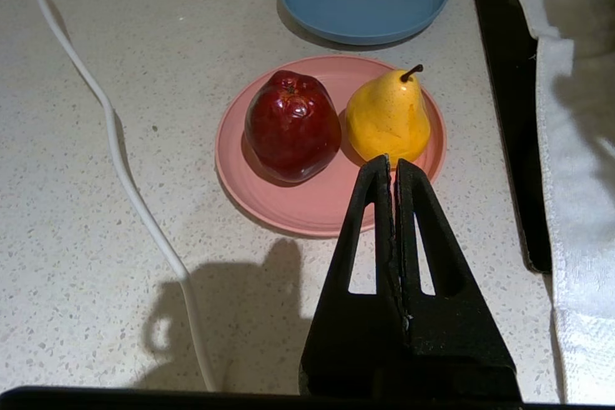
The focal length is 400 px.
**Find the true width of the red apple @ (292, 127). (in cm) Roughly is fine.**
around 6 cm

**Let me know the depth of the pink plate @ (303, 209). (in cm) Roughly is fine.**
around 30 cm

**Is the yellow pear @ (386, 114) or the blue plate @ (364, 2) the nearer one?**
the yellow pear

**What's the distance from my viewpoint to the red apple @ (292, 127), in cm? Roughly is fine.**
around 26 cm

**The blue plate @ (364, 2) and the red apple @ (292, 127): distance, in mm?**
around 260 mm

